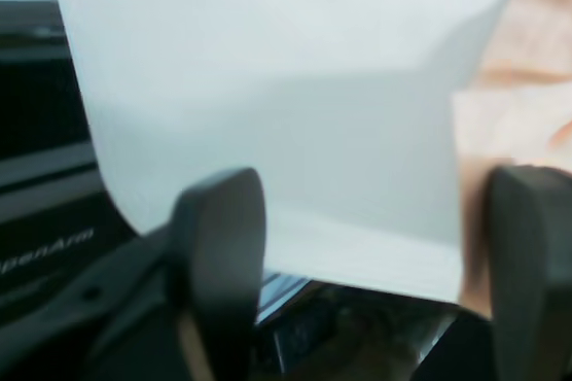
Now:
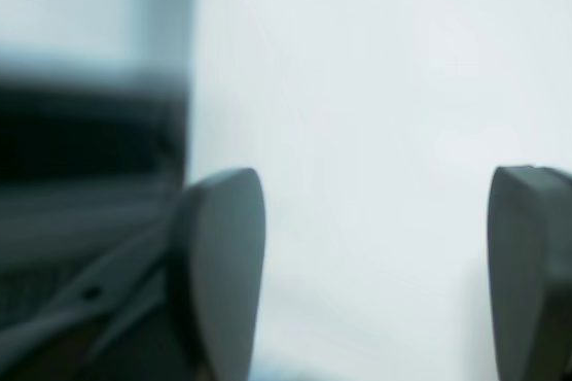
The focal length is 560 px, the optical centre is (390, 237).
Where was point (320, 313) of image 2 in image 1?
hidden
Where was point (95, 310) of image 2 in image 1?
on the gripper
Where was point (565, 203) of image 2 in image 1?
on the gripper
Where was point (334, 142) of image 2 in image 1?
out of view
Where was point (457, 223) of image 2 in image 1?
[371, 53]
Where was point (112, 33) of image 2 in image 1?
out of view
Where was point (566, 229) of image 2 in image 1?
on the gripper
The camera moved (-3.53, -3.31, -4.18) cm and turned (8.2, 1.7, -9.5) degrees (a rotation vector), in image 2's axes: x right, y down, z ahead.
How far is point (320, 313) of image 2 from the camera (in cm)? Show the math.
Same point in image 1: hidden, so can't triangulate
Estimated depth ≈ 30.5 cm
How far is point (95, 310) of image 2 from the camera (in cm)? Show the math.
Same point in image 1: it moves with the camera, so can't triangulate
Estimated depth ≈ 7.5 cm
